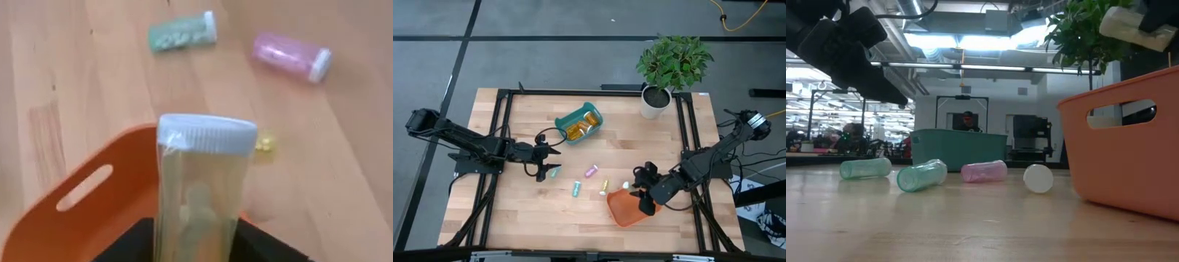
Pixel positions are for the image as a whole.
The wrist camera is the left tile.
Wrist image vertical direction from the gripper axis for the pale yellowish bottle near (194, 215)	Up.
